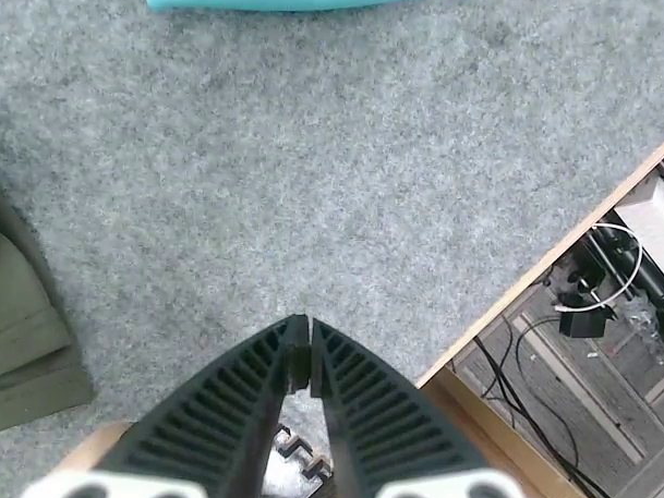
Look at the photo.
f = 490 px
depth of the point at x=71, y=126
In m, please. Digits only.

0.215

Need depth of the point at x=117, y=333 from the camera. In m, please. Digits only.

0.229

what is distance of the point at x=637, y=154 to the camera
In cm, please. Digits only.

25.7

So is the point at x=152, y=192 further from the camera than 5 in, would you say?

yes

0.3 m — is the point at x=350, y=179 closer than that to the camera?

yes

